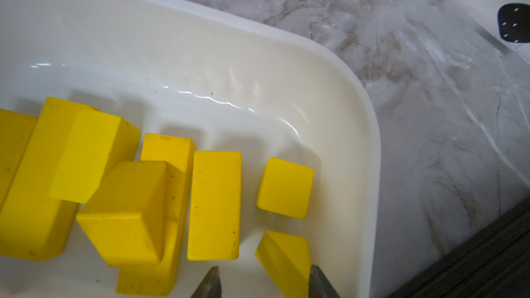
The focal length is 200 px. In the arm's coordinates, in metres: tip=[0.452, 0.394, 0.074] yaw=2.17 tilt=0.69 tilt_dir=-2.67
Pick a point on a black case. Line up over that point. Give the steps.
Black case: at (482, 296)
Going straight down, the gripper lands at: (262, 264)
Offset right in the image ~ 0.125 m
Offset up in the image ~ -0.015 m
Image right, in the arm's axes = (cos(yaw), sin(yaw)) = (cos(2.17), sin(2.17)) = (-0.564, 0.826)
Image up, in the arm's axes = (-sin(yaw), cos(yaw)) = (-0.826, -0.564)
Move = offset right * image right + offset up * image up = 0.125 * (-0.564, 0.826) + (-0.015) * (-0.826, -0.564) = (-0.058, 0.112) m
Target = tip + move = (0.452, 0.394) + (-0.058, 0.112) = (0.394, 0.506) m
Length of the move = sqrt((-0.058)**2 + 0.112**2) = 0.126 m
Already lined up (within 0.02 m)? 0.126 >= 0.02, so no
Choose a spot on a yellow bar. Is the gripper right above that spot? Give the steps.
Yellow bar: at (151, 280)
Going straight down, the gripper lands at: (262, 264)
Offset right in the image ~ -0.064 m
Offset up in the image ~ -0.008 m
Image right, in the arm's axes = (cos(yaw), sin(yaw)) = (cos(2.17), sin(2.17)) = (-0.564, 0.826)
Image up, in the arm's axes = (-sin(yaw), cos(yaw)) = (-0.826, -0.564)
Move = offset right * image right + offset up * image up = -0.064 * (-0.564, 0.826) + (-0.008) * (-0.826, -0.564) = (0.043, -0.048) m
Target = tip + move = (0.452, 0.394) + (0.043, -0.048) = (0.495, 0.346) m
Length of the move = sqrt(0.043**2 + (-0.048)**2) = 0.064 m
Lined up (within 0.02 m)? 0.064 >= 0.02, so no
